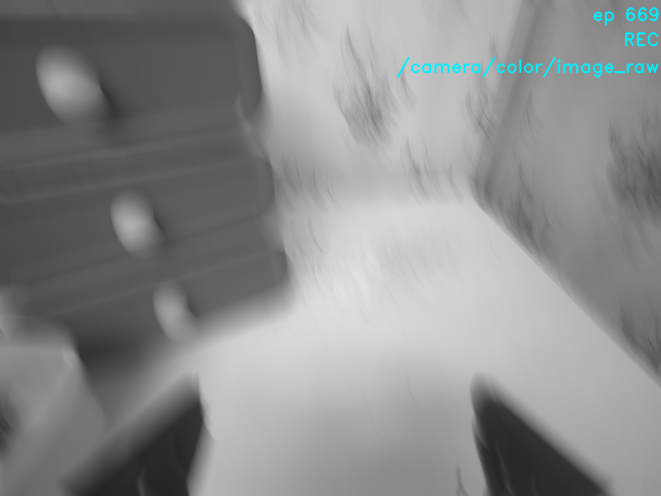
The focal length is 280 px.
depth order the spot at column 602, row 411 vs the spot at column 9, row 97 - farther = the spot at column 602, row 411
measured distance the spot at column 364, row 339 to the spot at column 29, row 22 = 0.273 m
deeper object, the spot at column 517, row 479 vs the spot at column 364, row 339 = the spot at column 364, row 339
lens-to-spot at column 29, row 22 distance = 0.134 m
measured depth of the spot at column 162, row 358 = 0.241 m
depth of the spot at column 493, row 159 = 0.482 m
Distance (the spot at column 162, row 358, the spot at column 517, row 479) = 0.257 m
